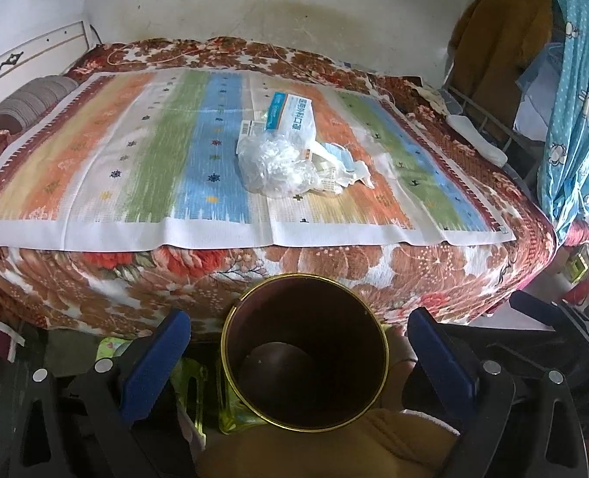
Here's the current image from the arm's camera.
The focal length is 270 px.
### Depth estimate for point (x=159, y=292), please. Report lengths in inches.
15.5in

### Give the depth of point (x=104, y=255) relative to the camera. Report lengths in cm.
32.3cm

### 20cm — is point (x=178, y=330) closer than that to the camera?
yes

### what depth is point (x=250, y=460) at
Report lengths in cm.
26.7cm

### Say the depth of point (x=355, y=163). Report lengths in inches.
21.7in

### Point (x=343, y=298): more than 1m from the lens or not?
no

